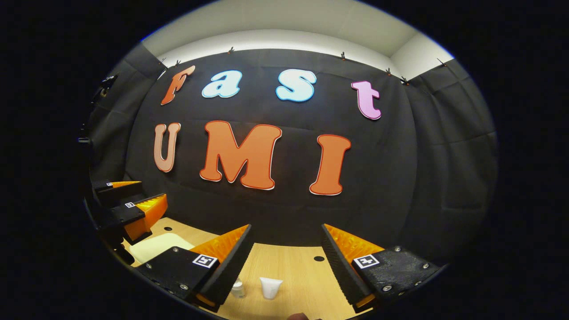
camera-to-pixel (243, 234) distance (millimetres):
117
pixel (263, 77) depth from viewpoint (millimetres):
581
closest between pixel (182, 235) and pixel (387, 76):
pixel (182, 235)
pixel (288, 58) distance from lens (millimetres):
583
measured distance pixel (387, 76) to pixel (263, 77) (millimetres):
853
pixel (182, 235) to pixel (285, 94) dist (millimetres):
968
pixel (365, 111) depth value (millimetres):
604
